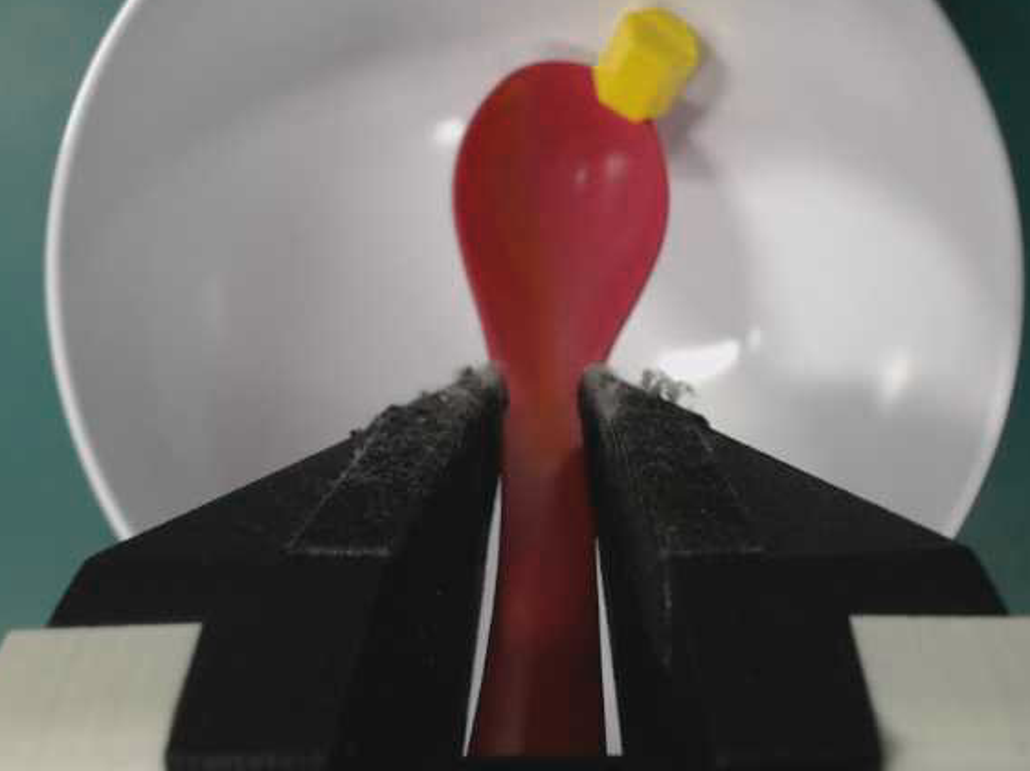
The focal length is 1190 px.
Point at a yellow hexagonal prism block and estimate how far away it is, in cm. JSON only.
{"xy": [645, 63], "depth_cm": 19.8}
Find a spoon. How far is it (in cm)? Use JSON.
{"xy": [560, 239], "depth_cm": 18.6}
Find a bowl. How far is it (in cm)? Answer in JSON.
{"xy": [221, 259], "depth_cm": 22.0}
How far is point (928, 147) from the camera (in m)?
0.189
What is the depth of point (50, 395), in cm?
27.0
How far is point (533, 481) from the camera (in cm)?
16.1
